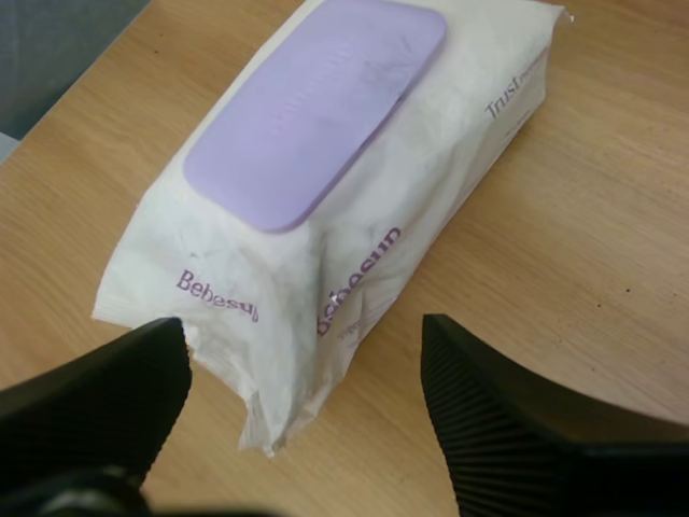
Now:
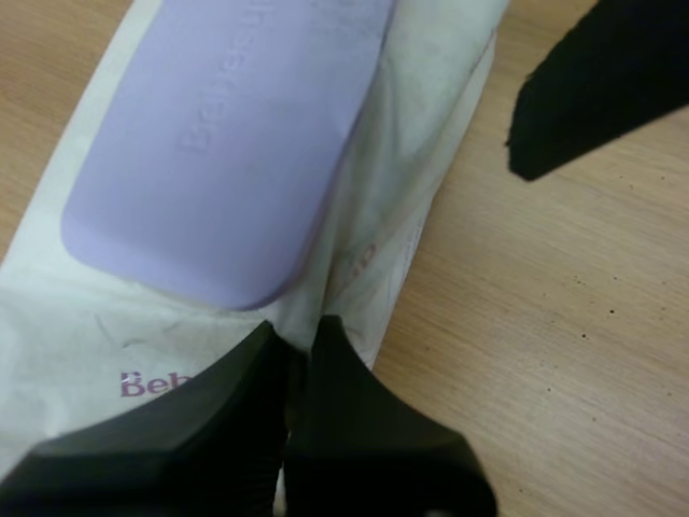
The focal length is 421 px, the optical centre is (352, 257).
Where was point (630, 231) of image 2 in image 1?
[660, 228]
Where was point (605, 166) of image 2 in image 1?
[649, 172]
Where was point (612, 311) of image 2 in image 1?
[627, 290]
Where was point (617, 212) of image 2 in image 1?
[651, 211]
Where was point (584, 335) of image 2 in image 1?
[599, 305]
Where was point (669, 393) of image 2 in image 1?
[663, 361]
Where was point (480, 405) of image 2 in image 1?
[501, 343]
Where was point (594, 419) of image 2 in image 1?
[593, 369]
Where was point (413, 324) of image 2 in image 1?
[460, 275]
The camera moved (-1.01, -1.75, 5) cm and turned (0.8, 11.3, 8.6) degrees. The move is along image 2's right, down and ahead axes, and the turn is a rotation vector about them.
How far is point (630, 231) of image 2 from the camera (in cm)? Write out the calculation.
In image 1: (660, 228)
Lens distortion: small
Corrected for the turn = (660, 228) rotated by (-0.8, -11.3, -8.6) degrees = (541, 202)
Disparity in x = 541 - 630 = -89 px
Pixels from centre = 541 - 352 = 189 px
Depth = (focal length * move right - pixels from centre * move ahead) / disparity = (421 * (-1.01) - 189 * 5) / (-89) = (-425.21 - 945) / (-89) = -1370.21 / (-89) = 15.4 cm
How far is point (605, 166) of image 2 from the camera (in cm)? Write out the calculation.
In image 1: (649, 172)
Lens distortion: small
Corrected for the turn = (649, 172) rotated by (-0.8, -11.3, -8.6) degrees = (525, 154)
Disparity in x = 525 - 605 = -80 px
Pixels from centre = 525 - 352 = 173 px
Depth = (focal length * move right - pixels from centre * move ahead) / disparity = (421 * (-1.01) - 173 * 5) / (-80) = (-425.21 - 865) / (-80) = -1290.21 / (-80) = 16.1 cm
